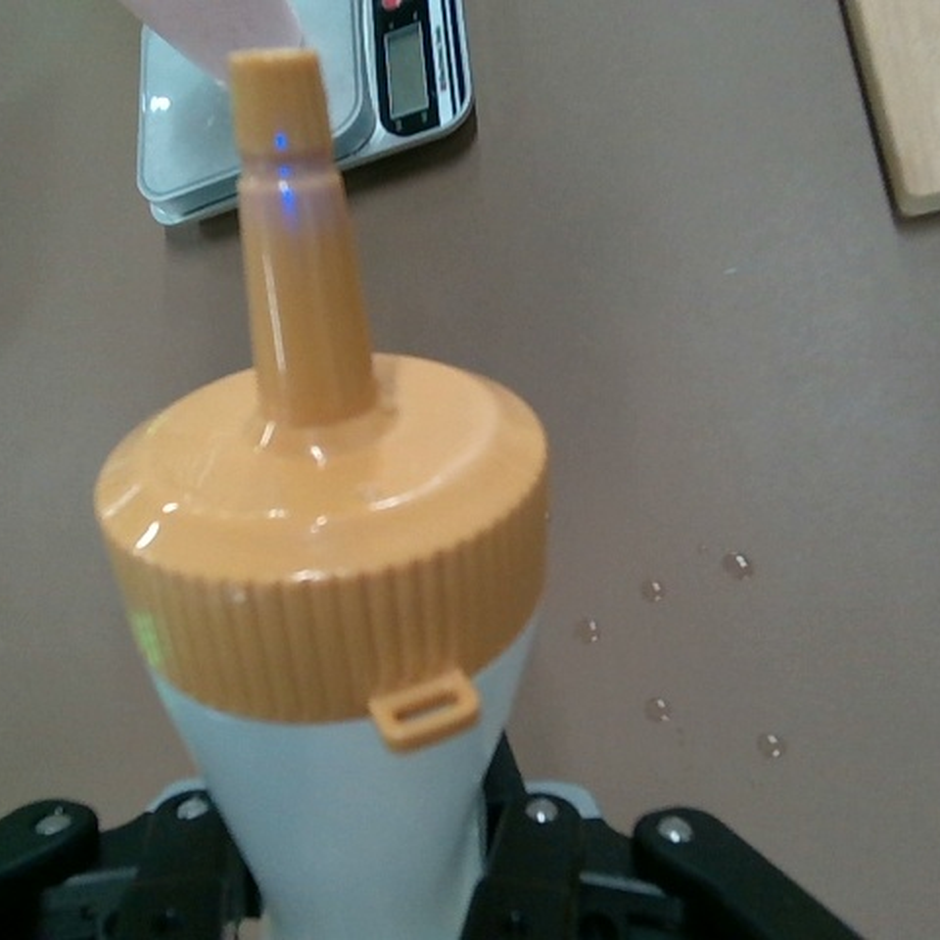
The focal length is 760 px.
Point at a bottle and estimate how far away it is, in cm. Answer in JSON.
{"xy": [324, 527], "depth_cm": 7.2}
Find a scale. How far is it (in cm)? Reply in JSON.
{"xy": [396, 77], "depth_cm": 40.6}
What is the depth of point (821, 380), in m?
0.315
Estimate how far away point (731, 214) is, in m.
0.344
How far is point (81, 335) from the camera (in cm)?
47.8
